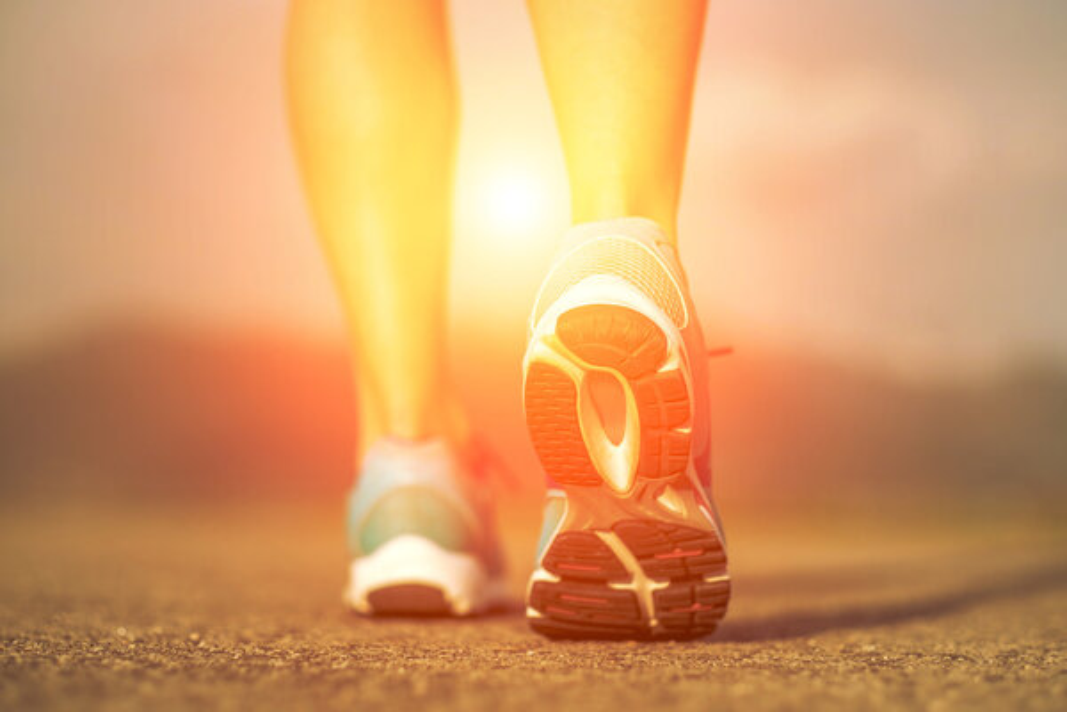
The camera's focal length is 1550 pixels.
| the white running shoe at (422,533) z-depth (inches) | 36.8 |
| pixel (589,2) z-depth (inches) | 32.6 |
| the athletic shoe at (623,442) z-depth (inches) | 30.4 |
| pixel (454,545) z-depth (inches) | 37.2 |
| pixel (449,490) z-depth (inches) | 37.3 |
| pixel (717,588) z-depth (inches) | 30.8 |
